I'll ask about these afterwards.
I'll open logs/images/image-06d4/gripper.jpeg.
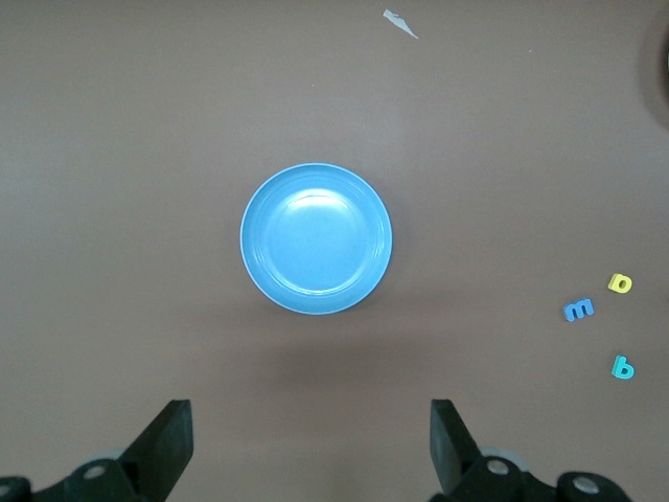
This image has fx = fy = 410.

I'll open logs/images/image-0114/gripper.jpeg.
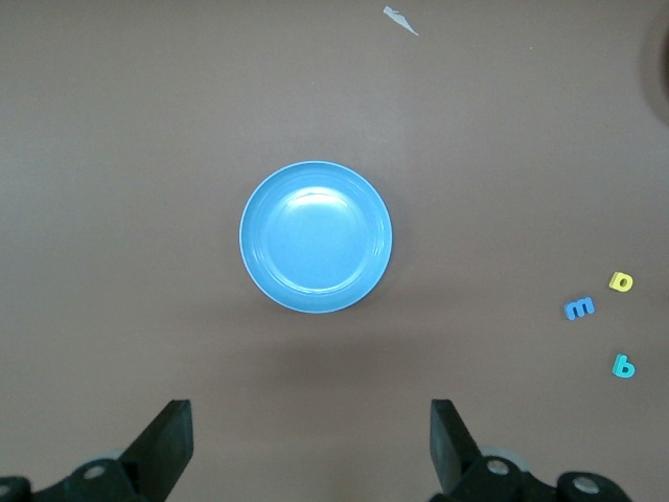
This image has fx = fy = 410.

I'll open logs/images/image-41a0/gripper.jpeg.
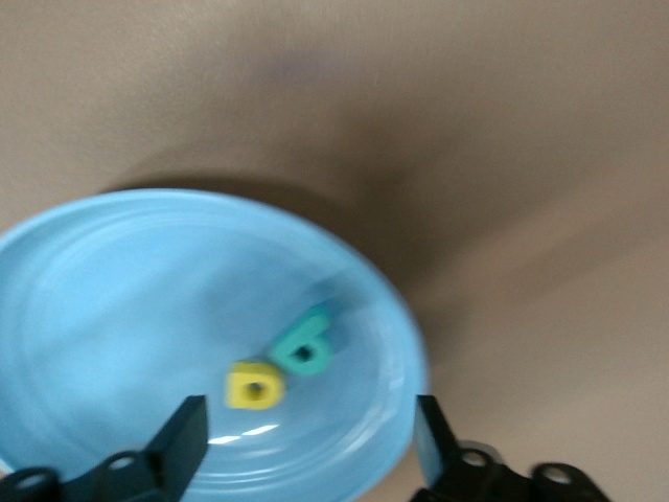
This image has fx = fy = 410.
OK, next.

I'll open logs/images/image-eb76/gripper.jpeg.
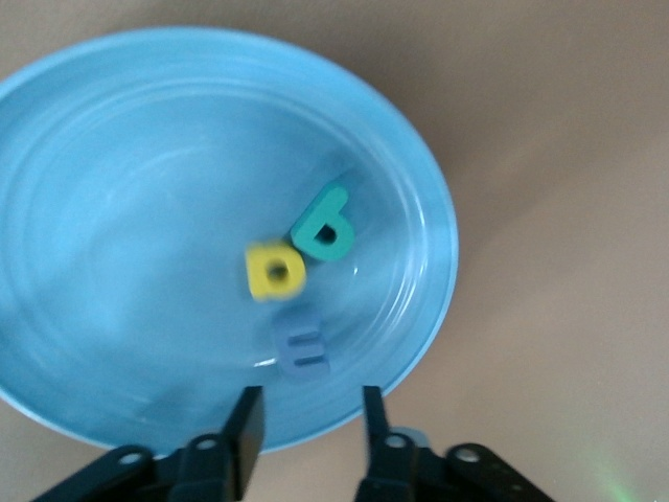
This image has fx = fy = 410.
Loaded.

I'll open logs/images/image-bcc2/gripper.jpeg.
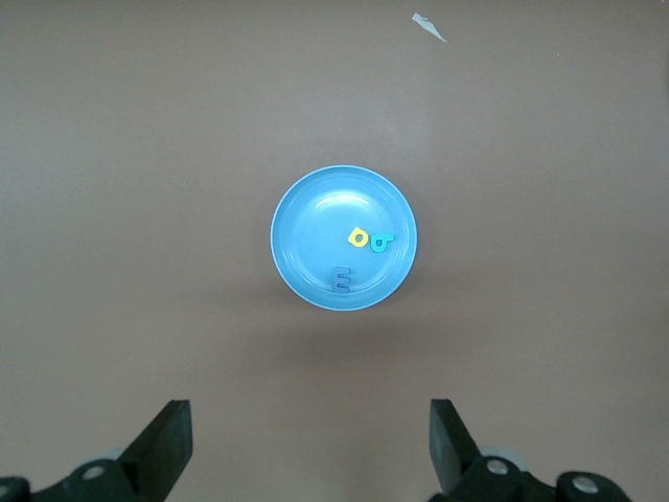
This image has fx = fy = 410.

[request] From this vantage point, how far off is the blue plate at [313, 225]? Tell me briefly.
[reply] Somewhere near 566 mm.
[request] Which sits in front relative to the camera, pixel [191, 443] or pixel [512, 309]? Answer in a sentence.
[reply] The nearer one is pixel [191, 443].
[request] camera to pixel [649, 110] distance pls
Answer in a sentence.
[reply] That's 532 mm.
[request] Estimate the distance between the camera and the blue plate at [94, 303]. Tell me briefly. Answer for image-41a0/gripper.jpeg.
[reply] About 175 mm from the camera.
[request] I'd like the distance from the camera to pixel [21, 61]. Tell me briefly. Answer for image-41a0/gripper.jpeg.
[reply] Approximately 137 mm.
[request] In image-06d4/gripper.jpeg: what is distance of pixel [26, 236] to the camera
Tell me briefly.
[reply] Close to 553 mm.
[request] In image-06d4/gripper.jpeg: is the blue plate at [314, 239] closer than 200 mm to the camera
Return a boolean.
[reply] false
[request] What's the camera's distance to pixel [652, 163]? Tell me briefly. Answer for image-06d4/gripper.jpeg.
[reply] About 538 mm from the camera.
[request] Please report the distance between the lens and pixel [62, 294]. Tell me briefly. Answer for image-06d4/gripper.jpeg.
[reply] Close to 561 mm.
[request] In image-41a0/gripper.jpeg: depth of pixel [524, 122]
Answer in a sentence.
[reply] That's 155 mm.
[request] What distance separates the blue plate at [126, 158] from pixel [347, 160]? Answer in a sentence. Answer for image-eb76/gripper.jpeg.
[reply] The distance is about 85 mm.
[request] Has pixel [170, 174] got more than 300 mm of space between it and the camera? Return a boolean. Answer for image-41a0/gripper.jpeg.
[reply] false
